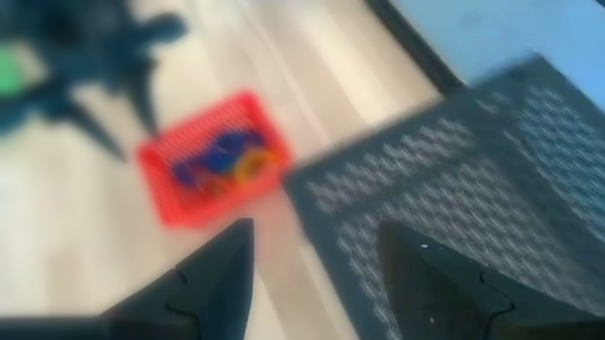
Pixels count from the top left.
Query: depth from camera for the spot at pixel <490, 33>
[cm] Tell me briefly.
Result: It's about 157.4 cm away.
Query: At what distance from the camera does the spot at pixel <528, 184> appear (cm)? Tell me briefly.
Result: Somewhere near 27.3 cm.
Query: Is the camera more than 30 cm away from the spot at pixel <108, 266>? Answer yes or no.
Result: yes
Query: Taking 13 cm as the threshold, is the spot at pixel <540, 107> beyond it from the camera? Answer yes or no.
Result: yes
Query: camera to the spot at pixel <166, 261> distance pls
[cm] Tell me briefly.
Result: About 43.4 cm from the camera.
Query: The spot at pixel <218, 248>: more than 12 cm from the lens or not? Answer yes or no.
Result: no
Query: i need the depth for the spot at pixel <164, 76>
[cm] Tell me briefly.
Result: About 55.4 cm from the camera.
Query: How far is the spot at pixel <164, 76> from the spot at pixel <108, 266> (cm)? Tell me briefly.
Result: ~27.4 cm
